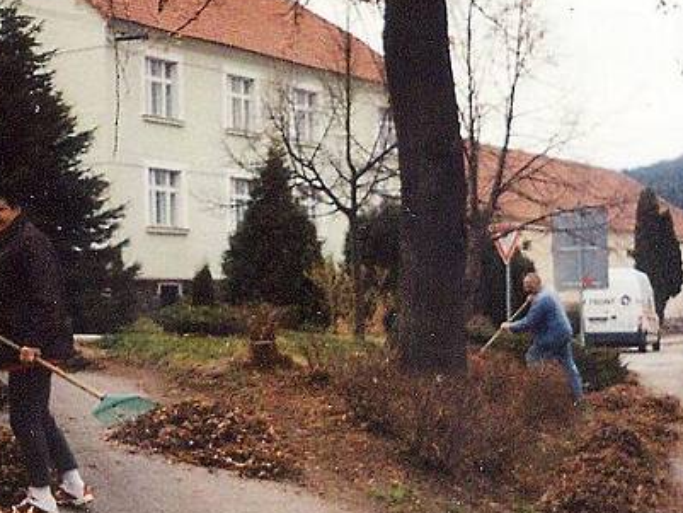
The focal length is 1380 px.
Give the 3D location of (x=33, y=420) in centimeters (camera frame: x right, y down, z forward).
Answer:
(-156, 83, 692)

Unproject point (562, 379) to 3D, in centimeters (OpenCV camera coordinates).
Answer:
(218, 121, 1357)

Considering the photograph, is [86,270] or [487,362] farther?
[487,362]

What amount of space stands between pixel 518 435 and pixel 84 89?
4761 mm

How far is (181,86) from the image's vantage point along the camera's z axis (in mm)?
8139

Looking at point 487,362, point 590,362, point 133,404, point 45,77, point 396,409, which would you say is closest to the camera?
point 45,77

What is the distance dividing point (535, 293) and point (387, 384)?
5329 millimetres

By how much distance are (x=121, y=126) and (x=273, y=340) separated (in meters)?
3.52

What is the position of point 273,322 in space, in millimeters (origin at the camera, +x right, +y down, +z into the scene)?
(-506, 493, 10206)

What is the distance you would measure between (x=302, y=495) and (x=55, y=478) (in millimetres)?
1630

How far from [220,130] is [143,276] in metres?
1.82

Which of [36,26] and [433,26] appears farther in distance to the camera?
[433,26]

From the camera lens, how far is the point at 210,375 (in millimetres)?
9552

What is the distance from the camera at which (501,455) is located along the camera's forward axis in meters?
9.74

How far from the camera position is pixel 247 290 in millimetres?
11888

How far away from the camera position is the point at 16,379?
272 inches

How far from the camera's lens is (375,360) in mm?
10367

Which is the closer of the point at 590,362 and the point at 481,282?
the point at 590,362

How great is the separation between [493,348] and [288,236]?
2901 mm

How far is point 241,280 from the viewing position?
10412 millimetres

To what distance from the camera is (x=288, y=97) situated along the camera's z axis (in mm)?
13715

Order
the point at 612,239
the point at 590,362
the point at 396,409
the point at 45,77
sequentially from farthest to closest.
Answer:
the point at 612,239 → the point at 590,362 → the point at 396,409 → the point at 45,77

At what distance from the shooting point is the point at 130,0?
26.1 feet
